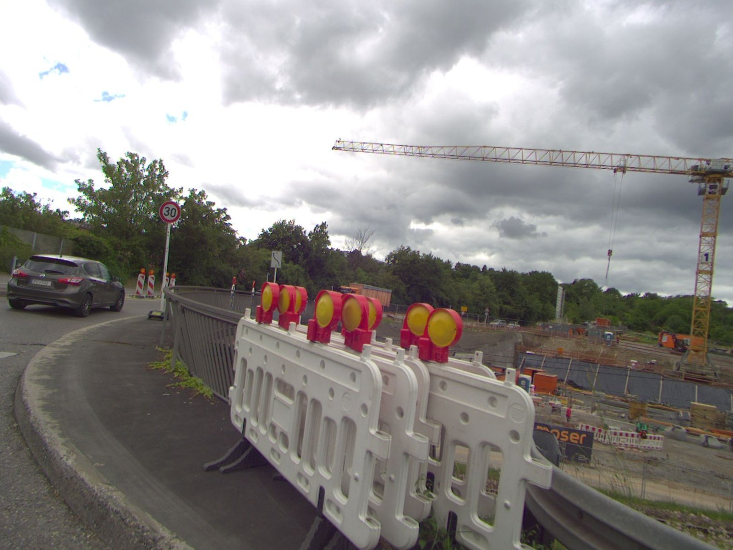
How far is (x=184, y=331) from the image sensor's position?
6042 millimetres

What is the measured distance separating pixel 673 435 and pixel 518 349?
3258 cm

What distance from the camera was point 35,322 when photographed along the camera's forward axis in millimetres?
9540

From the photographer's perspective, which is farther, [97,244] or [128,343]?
[97,244]

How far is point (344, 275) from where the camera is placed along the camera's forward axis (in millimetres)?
69783

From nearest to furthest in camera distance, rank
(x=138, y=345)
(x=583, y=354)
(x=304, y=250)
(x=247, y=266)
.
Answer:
(x=138, y=345), (x=247, y=266), (x=304, y=250), (x=583, y=354)

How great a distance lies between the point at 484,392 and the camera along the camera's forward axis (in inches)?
469

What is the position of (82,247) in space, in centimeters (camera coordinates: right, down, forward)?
(-1943, -178, 2999)

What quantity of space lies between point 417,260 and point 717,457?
51.3 metres

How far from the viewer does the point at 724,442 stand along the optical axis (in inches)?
1575

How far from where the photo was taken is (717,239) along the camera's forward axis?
208ft

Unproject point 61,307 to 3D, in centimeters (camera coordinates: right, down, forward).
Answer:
(-743, 77, 1061)

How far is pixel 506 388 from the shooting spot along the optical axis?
4886 centimetres

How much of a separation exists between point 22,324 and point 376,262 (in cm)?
6611

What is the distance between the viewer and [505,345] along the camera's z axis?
6718 centimetres

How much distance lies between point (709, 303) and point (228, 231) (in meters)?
62.8

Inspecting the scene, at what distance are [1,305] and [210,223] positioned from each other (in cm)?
3442

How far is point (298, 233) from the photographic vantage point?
204 ft

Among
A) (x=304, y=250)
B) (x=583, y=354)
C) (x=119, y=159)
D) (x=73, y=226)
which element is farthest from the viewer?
(x=583, y=354)

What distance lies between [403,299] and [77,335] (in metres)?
70.3

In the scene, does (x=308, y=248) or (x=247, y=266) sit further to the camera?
(x=308, y=248)

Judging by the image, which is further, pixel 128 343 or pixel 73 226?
pixel 73 226

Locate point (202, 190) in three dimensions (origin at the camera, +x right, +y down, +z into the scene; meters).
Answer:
(-16.49, -8.16, 44.84)
